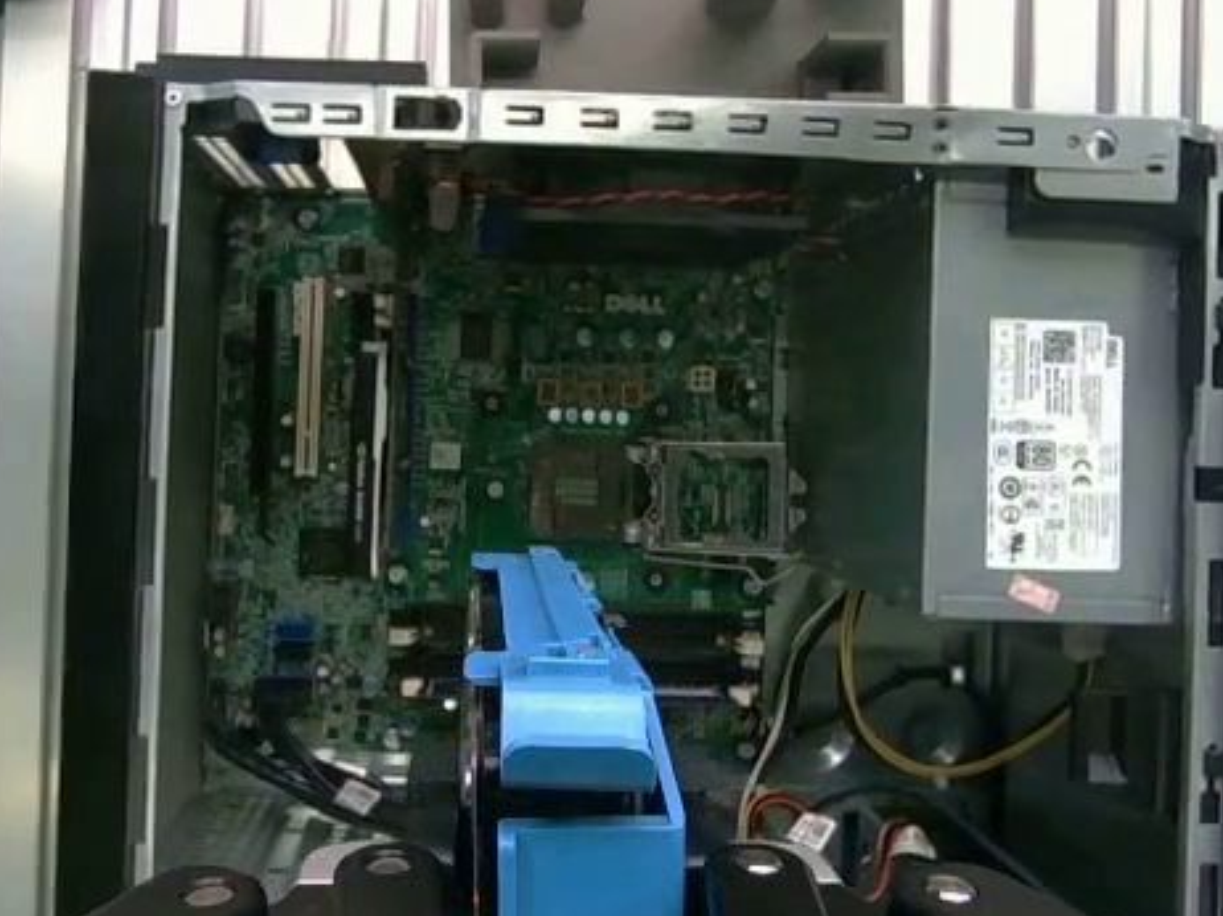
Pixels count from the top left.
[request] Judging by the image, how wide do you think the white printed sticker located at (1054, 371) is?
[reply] 42 millimetres
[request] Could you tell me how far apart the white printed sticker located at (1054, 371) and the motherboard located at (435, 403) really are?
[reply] 243 millimetres
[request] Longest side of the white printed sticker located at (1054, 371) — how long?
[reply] 76 millimetres
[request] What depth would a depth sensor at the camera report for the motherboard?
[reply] 463 millimetres
